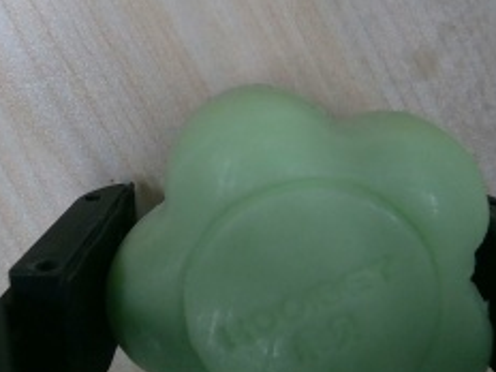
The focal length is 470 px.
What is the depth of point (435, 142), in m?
0.06
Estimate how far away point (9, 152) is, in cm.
9.9
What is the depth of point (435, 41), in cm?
9.4
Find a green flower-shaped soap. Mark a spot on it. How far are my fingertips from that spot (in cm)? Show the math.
Where the fingertips would meet: pixel (277, 215), depth ≈ 11.2 cm
Green flower-shaped soap: pixel (306, 276), depth ≈ 5.8 cm
Forward = object depth - fingertip depth = 5.8 - 11.2 = -5.4 cm
Right of the fingertips ≈ -0.1 cm
Down from the fingertips ≈ 0.4 cm
Straight-line distance = √(forward² + right² + down²) = √((-5.4)² + (-0.1)² + 0.4²) = 5.4 cm
